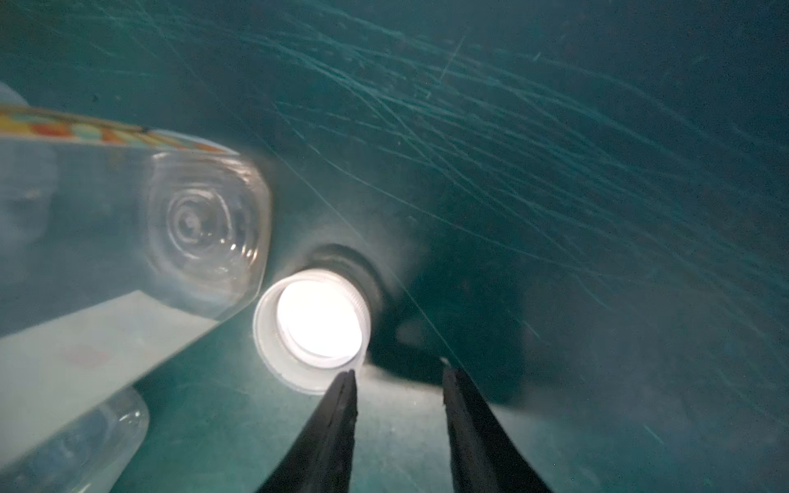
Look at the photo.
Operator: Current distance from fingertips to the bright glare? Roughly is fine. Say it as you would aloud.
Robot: Thirty-eight millimetres
